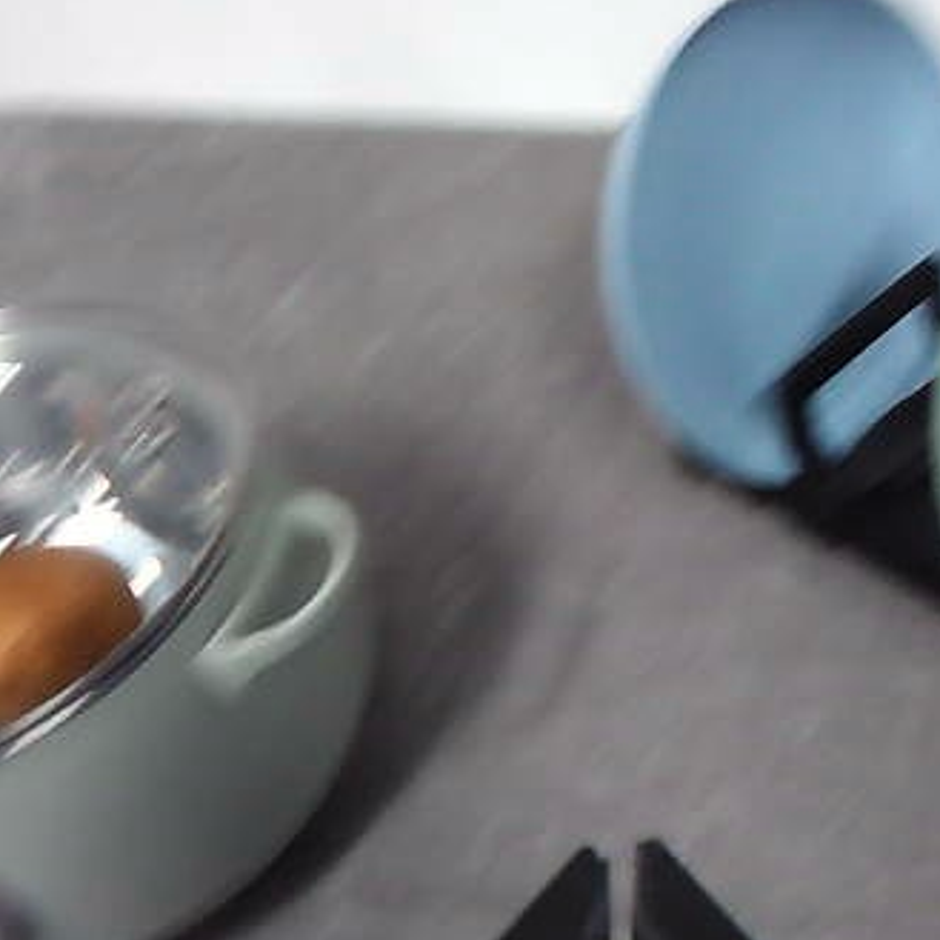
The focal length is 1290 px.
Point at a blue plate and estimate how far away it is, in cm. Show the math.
Pixel: (798, 155)
Endpoints: (635, 381), (924, 38)
Size in the image = √((924 - 635)² + (381 - 38)²) = 449 px
True size ≈ 18.6 cm
Distance from the camera = focal length · true size / size in the image = 1290 · 18.6 / 449 = 53.4 cm
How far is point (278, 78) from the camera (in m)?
0.91
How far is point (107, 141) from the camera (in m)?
0.95
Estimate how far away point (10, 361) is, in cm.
51.6
